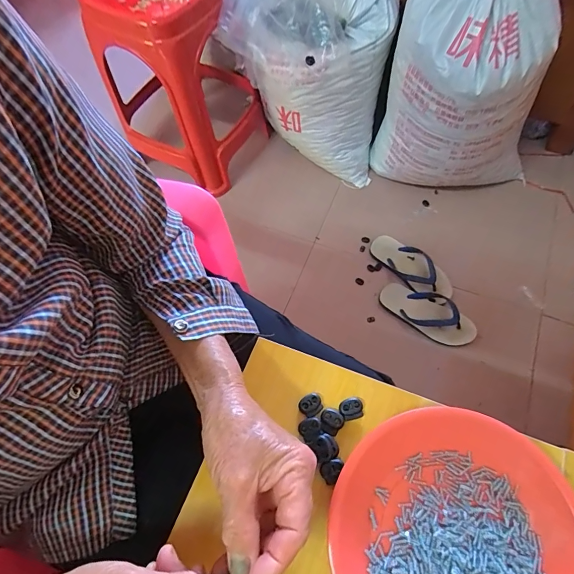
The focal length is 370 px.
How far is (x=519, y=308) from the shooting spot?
876mm

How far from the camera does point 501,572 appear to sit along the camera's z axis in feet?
0.873

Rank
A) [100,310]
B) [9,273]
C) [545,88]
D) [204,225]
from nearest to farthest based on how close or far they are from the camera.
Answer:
[9,273]
[100,310]
[204,225]
[545,88]

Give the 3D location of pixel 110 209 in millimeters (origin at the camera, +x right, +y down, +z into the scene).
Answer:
(-139, -60, 299)

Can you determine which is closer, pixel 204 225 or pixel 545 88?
pixel 204 225

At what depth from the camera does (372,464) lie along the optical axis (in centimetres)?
30.8

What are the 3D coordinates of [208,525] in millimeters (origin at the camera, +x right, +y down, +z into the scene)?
(-64, 198, 295)

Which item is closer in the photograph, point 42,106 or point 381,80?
point 42,106

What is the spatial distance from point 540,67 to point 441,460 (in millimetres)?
760

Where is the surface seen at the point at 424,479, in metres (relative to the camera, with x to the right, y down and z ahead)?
(0.119, 0.167, 0.304)

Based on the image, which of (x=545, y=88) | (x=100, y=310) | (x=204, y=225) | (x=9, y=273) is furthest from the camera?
(x=545, y=88)

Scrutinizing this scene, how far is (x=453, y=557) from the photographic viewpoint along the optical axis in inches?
10.71

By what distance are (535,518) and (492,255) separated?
2.633 feet

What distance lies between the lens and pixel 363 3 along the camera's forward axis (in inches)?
33.16

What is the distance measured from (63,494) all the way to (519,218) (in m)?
1.138

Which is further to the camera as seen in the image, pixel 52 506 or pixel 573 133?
pixel 573 133

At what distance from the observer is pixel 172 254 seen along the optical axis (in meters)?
0.369

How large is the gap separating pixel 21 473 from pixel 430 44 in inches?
34.78

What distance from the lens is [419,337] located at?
2.844 ft

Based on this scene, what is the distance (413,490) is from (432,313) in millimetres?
630

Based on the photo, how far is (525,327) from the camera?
853mm

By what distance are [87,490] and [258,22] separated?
94.1 centimetres

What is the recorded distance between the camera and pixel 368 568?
0.900 ft
